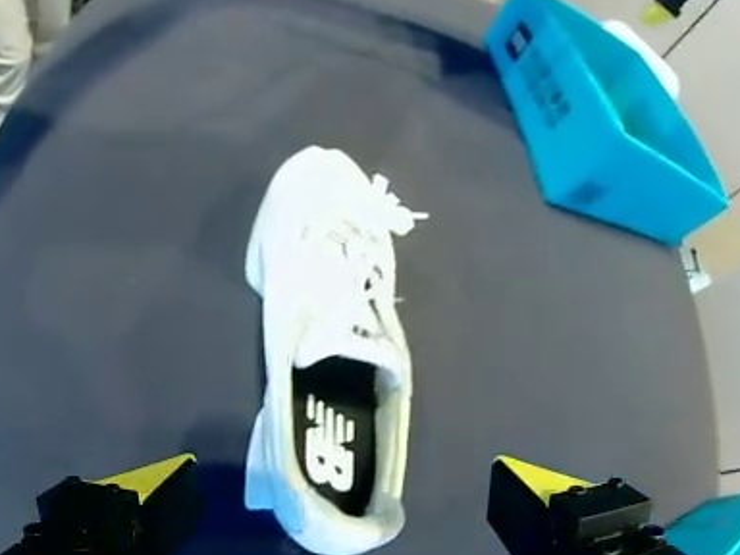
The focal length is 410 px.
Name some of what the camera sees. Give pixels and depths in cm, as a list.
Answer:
- white shoe (332, 347): 18.3 cm

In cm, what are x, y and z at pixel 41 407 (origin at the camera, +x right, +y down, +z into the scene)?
(-23.8, 8.9, 21.2)

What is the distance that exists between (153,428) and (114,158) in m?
0.246

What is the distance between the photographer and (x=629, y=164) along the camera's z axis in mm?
375

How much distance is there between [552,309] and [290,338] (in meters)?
0.298

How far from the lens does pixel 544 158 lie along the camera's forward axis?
0.458m

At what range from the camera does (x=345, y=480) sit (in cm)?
22.6

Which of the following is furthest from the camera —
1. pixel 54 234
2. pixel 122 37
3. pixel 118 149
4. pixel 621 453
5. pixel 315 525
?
pixel 122 37

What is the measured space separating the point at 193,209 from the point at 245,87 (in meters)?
0.169

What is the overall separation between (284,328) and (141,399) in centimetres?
13.6

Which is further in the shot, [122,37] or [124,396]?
[122,37]

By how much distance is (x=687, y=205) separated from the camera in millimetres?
430

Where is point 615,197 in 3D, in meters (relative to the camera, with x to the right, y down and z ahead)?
(0.305, -0.105, 0.433)

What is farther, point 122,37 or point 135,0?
point 135,0

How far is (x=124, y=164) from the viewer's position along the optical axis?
0.313 m

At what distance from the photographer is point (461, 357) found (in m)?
0.333

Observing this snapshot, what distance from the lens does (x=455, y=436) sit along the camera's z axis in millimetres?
302

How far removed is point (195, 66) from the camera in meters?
0.388
